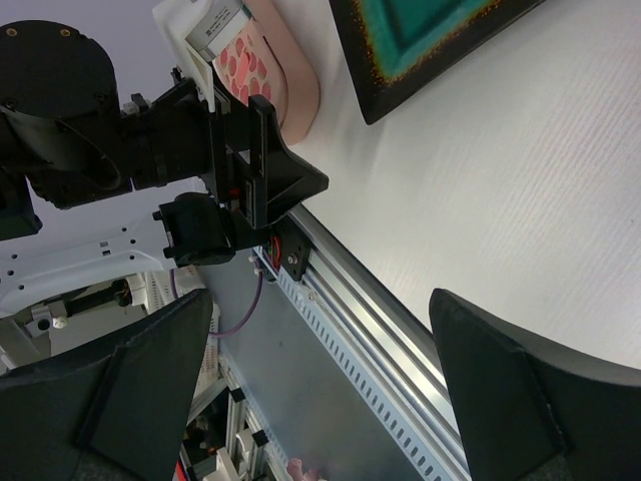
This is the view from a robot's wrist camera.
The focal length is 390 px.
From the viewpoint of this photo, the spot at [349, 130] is 390 millimeters away.
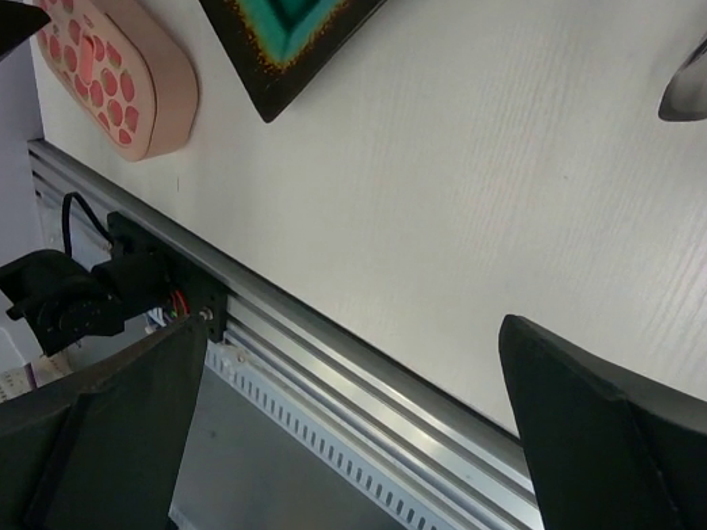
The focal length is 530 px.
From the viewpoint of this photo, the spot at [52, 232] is 744 millimeters away.
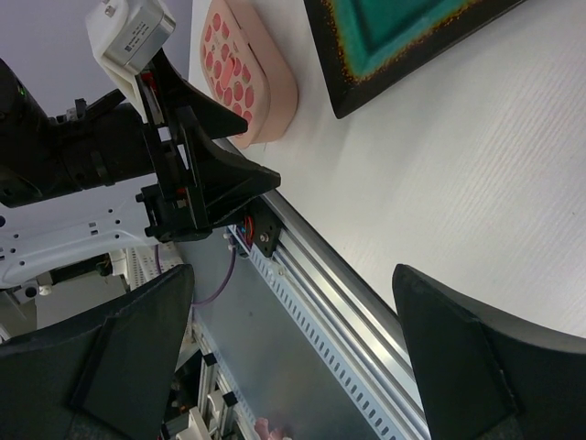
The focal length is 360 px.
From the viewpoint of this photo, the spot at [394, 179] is 325 millimeters away.
